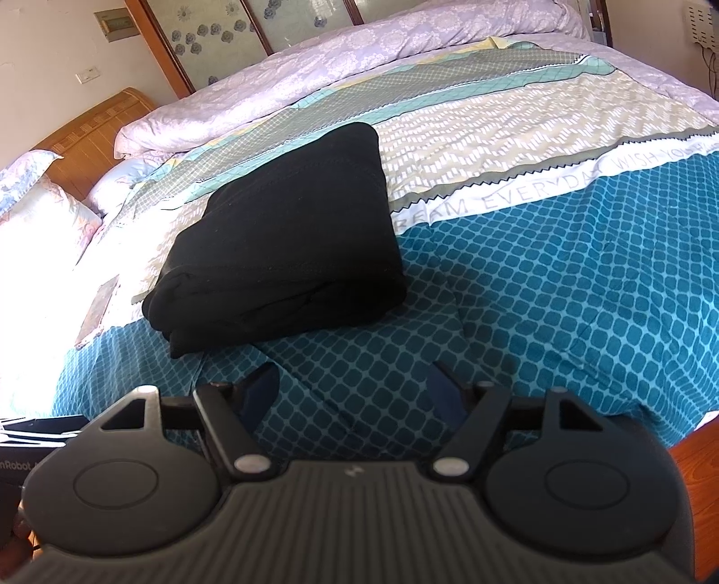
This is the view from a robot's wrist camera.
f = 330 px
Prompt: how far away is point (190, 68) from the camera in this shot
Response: 184.3 cm

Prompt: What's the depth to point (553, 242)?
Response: 21.7 cm

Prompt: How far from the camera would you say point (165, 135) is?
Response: 105.6 cm

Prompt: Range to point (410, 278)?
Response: 24.2 cm

